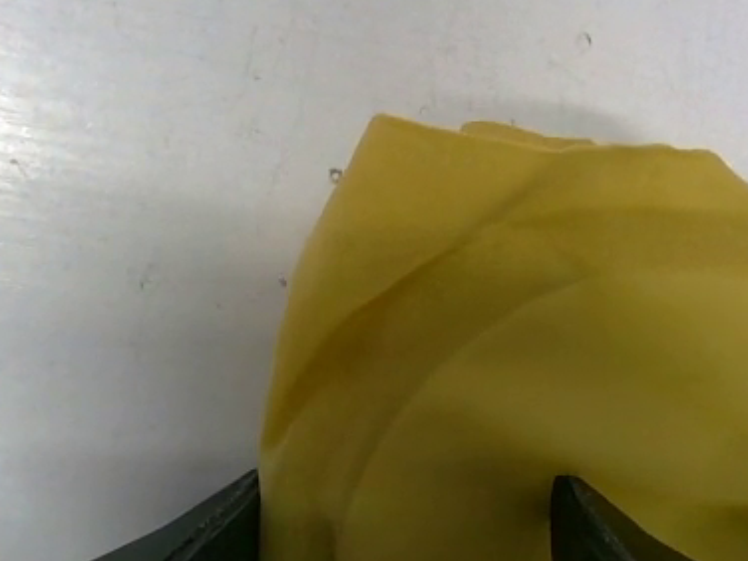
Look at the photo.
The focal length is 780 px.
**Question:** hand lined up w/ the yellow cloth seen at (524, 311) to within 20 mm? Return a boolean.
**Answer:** false

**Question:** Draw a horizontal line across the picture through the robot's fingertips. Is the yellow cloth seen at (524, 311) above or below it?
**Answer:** above

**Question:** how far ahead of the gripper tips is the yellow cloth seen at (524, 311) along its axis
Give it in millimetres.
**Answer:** 26 mm

